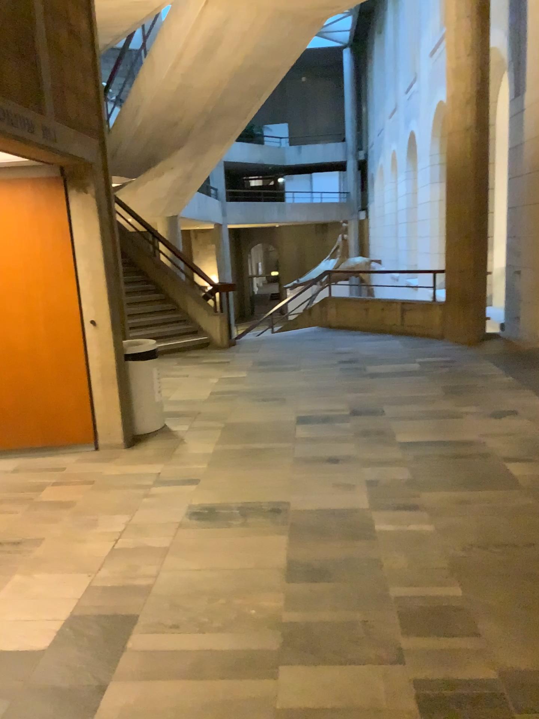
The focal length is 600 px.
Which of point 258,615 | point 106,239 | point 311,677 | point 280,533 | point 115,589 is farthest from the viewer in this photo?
point 106,239

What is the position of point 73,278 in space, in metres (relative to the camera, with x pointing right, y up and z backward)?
(-1.42, 0.54, -4.34)

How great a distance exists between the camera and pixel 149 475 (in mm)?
3979

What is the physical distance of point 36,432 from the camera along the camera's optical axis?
14.8 ft

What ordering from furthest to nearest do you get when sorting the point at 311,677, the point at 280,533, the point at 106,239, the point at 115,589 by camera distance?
1. the point at 106,239
2. the point at 280,533
3. the point at 115,589
4. the point at 311,677

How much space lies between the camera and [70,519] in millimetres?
3387

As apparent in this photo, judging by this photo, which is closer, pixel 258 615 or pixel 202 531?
pixel 258 615

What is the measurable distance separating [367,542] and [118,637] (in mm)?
1251

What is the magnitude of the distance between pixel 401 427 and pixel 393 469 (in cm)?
85

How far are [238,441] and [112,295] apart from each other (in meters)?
1.45

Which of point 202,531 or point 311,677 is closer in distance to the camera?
point 311,677

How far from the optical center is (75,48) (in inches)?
179

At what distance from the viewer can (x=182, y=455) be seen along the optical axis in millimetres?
4305

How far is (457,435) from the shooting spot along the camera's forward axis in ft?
14.4

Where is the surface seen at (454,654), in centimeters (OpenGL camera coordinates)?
(67, -108, -213)

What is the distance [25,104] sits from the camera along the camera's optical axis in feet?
12.0

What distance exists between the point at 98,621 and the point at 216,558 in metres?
0.62

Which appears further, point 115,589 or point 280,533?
point 280,533

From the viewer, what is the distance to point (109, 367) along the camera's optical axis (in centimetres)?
446

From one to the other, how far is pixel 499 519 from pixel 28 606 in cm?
231

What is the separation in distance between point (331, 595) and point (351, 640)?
0.96ft

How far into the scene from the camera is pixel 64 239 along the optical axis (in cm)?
429

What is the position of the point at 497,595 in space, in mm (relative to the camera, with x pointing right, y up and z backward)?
(940, -1002, -2449)
